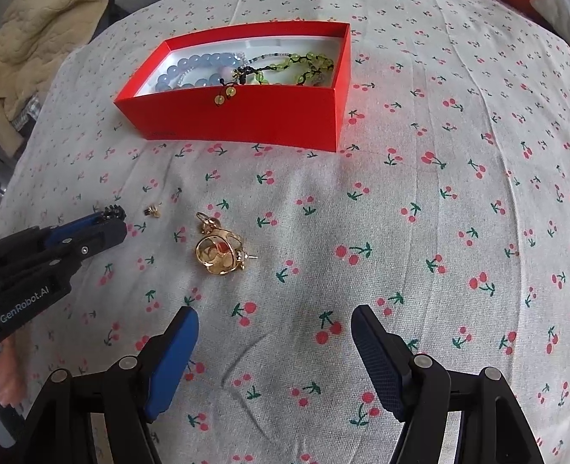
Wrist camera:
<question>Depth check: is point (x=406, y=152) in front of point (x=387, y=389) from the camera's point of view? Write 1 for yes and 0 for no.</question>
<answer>0</answer>
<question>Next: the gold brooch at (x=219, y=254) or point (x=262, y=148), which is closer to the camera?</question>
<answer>the gold brooch at (x=219, y=254)</answer>
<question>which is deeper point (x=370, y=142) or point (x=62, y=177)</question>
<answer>point (x=62, y=177)</answer>
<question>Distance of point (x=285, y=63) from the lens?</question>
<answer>165 millimeters</answer>
